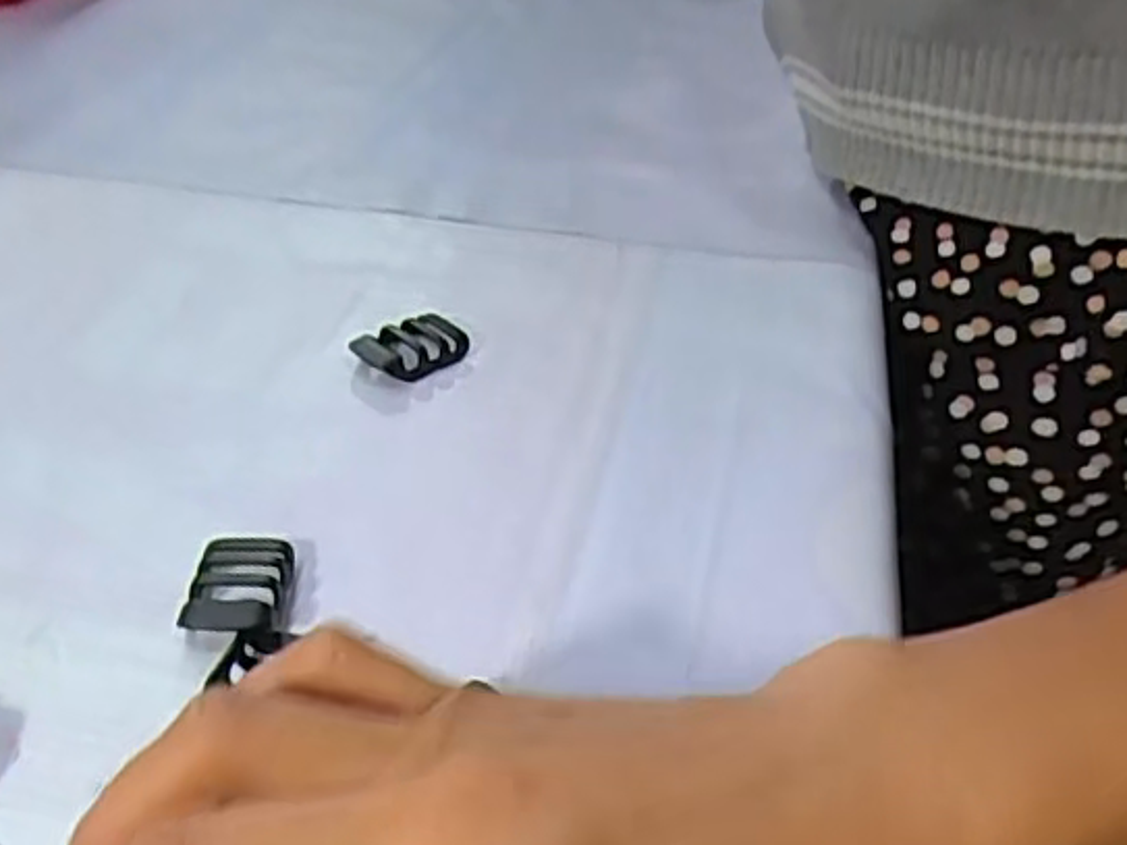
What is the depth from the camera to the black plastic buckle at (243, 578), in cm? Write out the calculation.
Edge pixels: (190, 584), (296, 584)
True span parallel to the image plane ≈ 2.8 cm
Apparent span = 296 - 190 = 106 px
Focal length ≈ 1170 px
Depth = focal length · true span / apparent span = 1170 · 2.8 / 106 = 30.9 cm
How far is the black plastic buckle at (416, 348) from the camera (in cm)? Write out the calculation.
Edge pixels: (367, 366), (461, 328)
True span parallel to the image plane ≈ 3.5 cm
Apparent span = √((461 - 367)² + (366 - 328)²) = 101 px
Depth = focal length · true span / apparent span = 1170 · 3.5 / 101 = 40.5 cm
